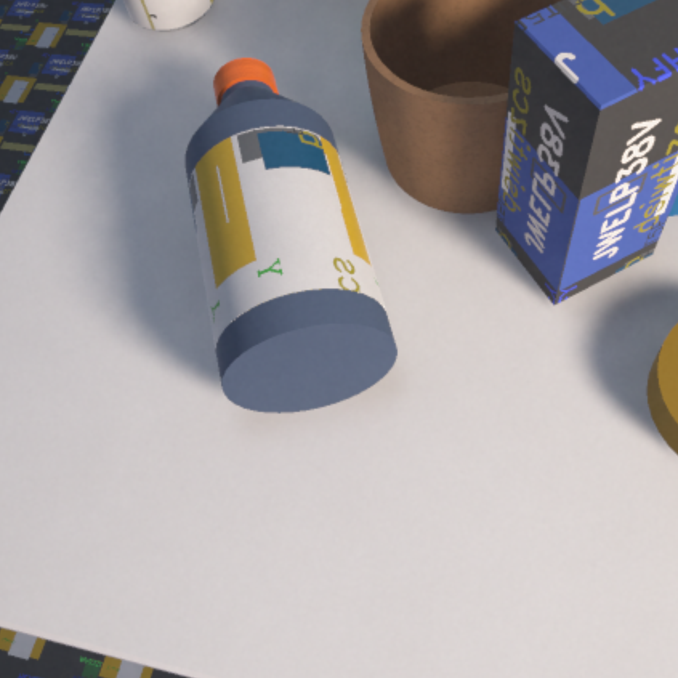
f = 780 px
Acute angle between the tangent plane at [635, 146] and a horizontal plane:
90°
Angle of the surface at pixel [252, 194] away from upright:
82°
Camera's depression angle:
61°
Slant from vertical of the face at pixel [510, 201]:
0°
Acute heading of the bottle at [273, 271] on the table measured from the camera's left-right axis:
77°
